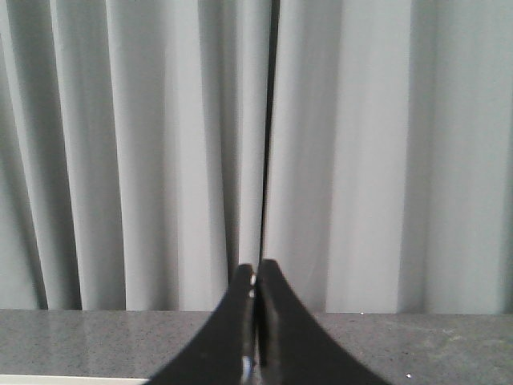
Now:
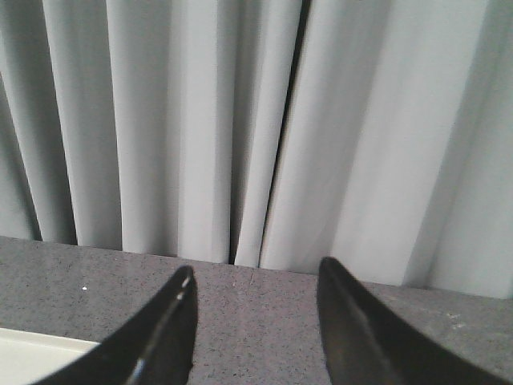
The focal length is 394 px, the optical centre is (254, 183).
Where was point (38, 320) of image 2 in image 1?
[47, 367]
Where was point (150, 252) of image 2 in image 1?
[153, 308]
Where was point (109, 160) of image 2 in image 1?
[114, 221]
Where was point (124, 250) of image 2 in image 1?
[128, 308]
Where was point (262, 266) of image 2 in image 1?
hidden
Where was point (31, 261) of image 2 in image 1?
[38, 323]
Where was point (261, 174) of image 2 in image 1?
[252, 214]
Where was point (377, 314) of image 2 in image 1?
on the gripper
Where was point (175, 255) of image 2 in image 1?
[177, 308]
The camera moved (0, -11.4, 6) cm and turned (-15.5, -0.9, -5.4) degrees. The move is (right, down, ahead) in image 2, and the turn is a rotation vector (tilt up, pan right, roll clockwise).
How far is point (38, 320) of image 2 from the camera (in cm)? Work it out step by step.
Match in image 1: (47, 367)
Lens distortion: small
With the camera's turn undone = (47, 367) rotated by (15.5, 0.9, 5.4) degrees = (60, 231)
Shift in y = 231 - 320 = -89 px
Pixels from centre = 231 - 183 = 48 px
Depth = (focal length * move down - pixels from centre * move ahead) / shift = (394 * (-11.4) - 48 * 6) / (-89) = (-4491.6 - 288) / (-89) = -4779.6 / (-89) = 53.7 cm
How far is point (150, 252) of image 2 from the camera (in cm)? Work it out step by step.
Match in image 1: (153, 308)
Lens distortion: small
With the camera's turn undone = (153, 308) rotated by (15.5, 0.9, 5.4) degrees = (158, 188)
Shift in y = 188 - 252 = -64 px
Pixels from centre = 188 - 183 = 5 px
Depth = (focal length * move down - pixels from centre * move ahead) / shift = (394 * (-11.4) - 5 * 6) / (-64) = (-4491.6 - 30) / (-64) = -4521.6 / (-64) = 70.7 cm
